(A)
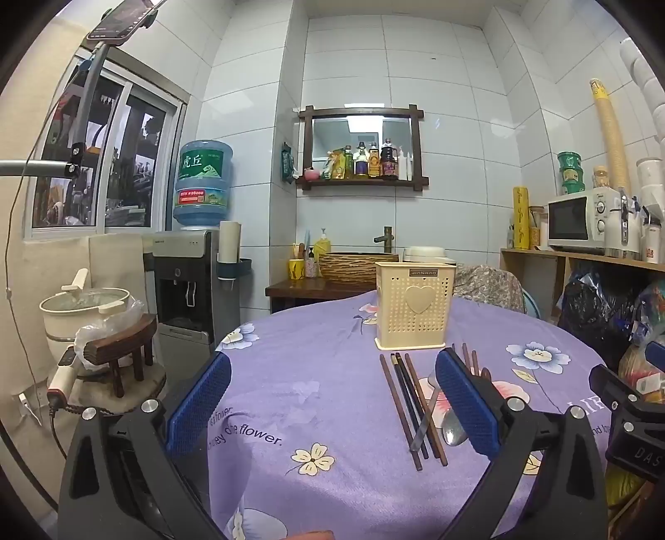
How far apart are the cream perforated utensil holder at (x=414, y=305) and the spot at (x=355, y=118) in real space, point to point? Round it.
Roughly 143 cm.
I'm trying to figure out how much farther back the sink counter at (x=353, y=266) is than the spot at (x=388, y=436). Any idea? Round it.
Roughly 85 cm.
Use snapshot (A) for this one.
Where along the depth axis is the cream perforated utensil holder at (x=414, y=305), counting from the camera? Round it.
Roughly 43 cm.
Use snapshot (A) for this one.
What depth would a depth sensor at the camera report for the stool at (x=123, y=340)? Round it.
Roughly 36 cm.
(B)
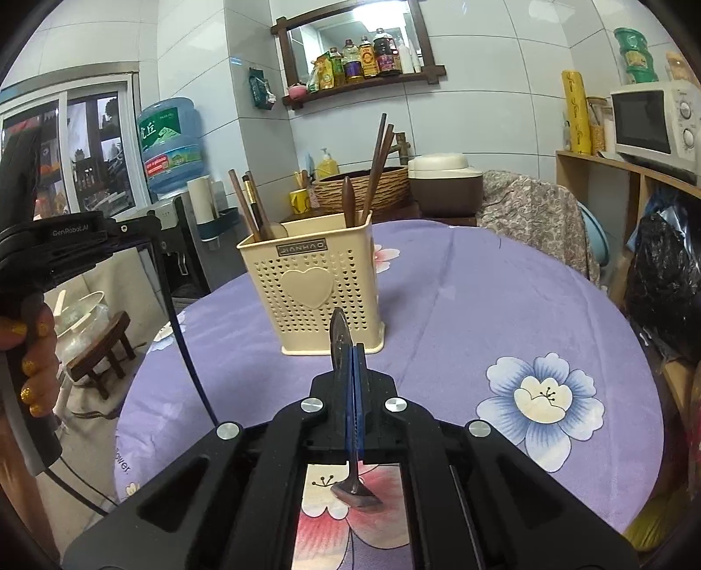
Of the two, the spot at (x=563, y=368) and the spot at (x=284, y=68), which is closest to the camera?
The spot at (x=563, y=368).
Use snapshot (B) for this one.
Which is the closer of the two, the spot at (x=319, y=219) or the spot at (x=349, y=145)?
The spot at (x=319, y=219).
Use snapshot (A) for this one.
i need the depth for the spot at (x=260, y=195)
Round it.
Roughly 112 cm.
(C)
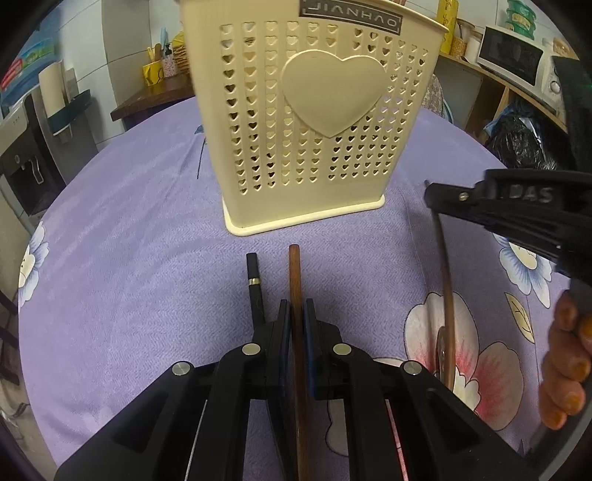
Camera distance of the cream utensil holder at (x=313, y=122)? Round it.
Roughly 10 cm.
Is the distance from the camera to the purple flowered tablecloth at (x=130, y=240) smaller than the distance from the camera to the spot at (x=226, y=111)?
No.
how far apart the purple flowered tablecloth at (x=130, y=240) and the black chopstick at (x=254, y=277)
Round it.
Roughly 12 cm.
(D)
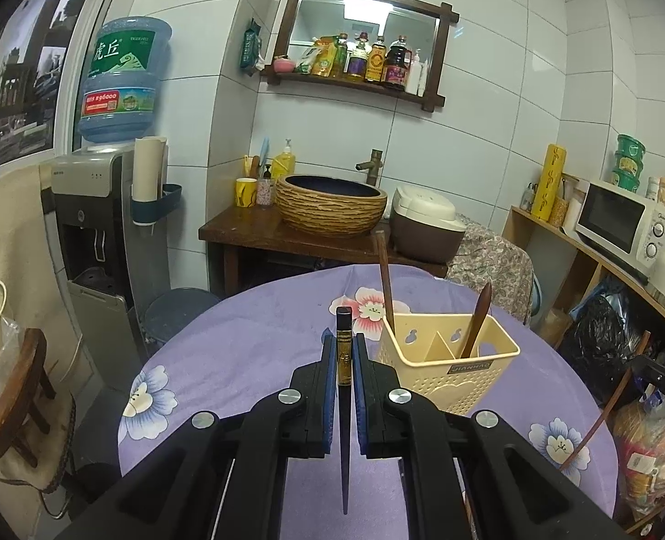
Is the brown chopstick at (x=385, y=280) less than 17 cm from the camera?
No.
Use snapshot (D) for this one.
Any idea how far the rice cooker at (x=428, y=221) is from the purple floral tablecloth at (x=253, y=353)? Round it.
Roughly 58 cm.
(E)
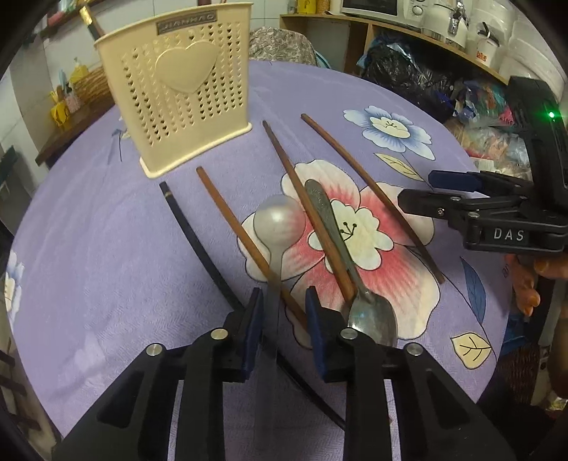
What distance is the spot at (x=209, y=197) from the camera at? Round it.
Roughly 16 cm.
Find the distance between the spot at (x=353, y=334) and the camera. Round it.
Roughly 7 cm.
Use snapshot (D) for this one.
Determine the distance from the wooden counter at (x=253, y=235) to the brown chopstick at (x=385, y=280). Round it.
Roughly 64 cm.
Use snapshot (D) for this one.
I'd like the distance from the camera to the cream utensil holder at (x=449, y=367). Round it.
Roughly 22 cm.
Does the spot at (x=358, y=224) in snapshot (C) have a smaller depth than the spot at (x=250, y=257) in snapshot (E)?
No.
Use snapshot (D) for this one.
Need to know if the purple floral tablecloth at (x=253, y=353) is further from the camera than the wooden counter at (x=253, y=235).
No.
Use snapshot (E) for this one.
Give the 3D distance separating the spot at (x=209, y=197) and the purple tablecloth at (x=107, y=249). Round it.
Roughly 10 cm.
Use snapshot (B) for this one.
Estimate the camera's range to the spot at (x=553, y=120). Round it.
Roughly 79 cm.
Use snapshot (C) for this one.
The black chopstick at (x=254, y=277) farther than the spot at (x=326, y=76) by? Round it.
Roughly 5 cm.
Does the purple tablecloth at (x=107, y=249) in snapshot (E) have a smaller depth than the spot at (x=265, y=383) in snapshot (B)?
Yes.
